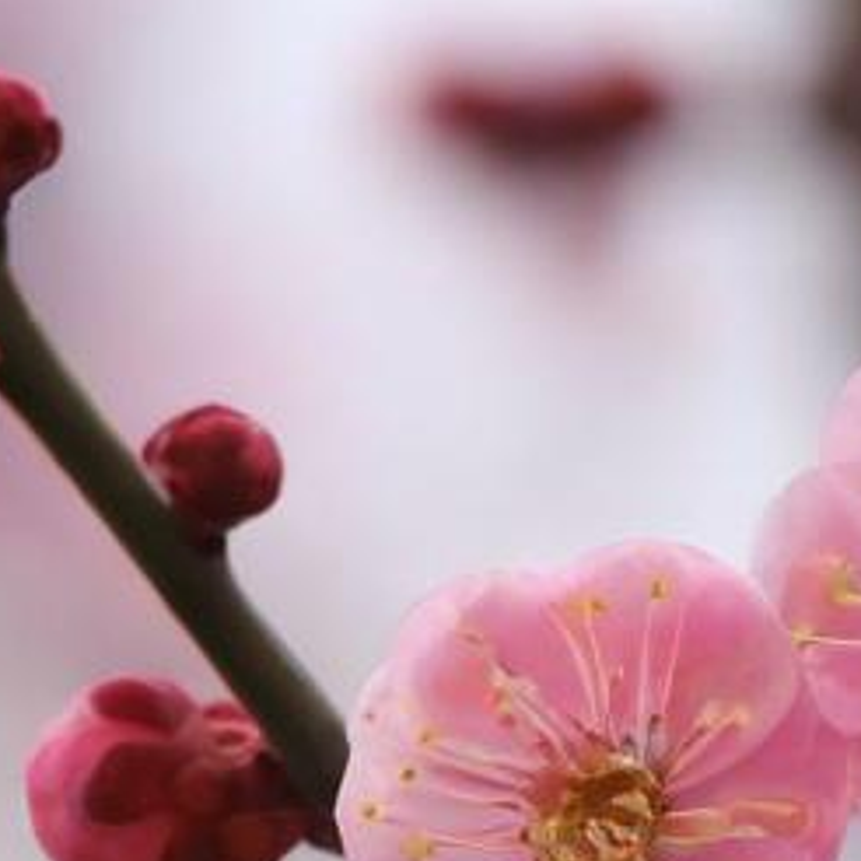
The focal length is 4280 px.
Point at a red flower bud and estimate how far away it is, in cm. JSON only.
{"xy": [159, 796], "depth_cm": 19.3}
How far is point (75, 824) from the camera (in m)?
0.196
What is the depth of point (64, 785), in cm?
19.6
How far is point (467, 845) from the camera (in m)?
0.179
